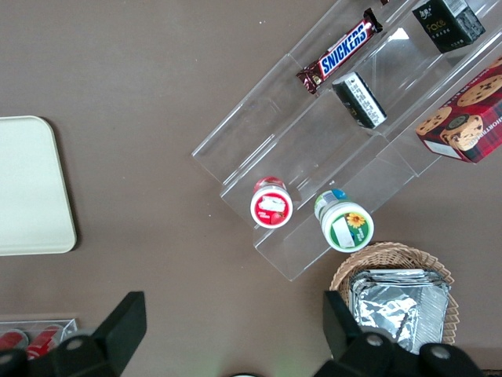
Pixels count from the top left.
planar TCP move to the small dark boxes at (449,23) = right by 243mm, up by 224mm
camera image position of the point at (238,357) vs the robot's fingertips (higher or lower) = lower
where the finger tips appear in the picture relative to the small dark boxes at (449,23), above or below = below
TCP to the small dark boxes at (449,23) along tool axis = 239mm
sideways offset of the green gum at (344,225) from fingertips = right by 107mm
